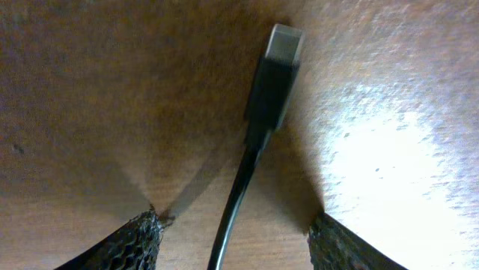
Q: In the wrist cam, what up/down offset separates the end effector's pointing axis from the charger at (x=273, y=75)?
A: Up by 5.8 cm.
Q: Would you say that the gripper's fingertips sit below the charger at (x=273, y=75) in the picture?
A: Yes.
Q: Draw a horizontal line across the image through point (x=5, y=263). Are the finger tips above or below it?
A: Above.
